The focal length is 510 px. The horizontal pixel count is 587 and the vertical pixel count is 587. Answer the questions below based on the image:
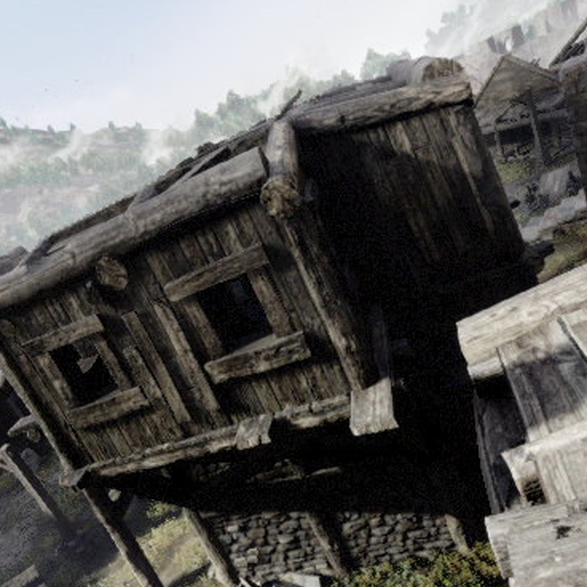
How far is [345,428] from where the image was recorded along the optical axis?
29.6 feet

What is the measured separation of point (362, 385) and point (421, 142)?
3.57m

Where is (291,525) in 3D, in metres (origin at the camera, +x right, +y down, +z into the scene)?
(-0.08, 4.68, 9.93)

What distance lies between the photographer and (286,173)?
5.64 m

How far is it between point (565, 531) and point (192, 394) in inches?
210

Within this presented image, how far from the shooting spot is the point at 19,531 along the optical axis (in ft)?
58.3

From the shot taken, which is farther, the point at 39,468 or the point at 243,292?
the point at 39,468

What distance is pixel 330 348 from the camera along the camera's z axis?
6.12m

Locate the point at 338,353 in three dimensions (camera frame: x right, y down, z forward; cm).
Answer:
(50, 73, 611)

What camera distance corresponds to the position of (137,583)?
40.5ft

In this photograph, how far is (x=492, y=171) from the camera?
756cm

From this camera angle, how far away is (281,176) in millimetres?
5500

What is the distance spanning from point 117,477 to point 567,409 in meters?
6.34

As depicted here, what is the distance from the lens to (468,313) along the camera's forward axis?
8166 mm

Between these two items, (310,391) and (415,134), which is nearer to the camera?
(310,391)

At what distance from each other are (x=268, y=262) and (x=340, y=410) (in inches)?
80.1

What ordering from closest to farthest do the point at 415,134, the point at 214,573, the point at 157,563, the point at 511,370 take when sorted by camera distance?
the point at 511,370 → the point at 415,134 → the point at 214,573 → the point at 157,563

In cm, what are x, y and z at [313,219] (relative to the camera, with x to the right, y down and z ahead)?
(20, -86, 628)

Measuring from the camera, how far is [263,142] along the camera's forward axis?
754 centimetres

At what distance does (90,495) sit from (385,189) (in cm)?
862

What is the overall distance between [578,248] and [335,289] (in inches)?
781

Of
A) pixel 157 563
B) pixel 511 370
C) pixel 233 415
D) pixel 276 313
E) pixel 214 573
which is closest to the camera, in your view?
pixel 511 370

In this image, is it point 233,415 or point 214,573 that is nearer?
point 233,415
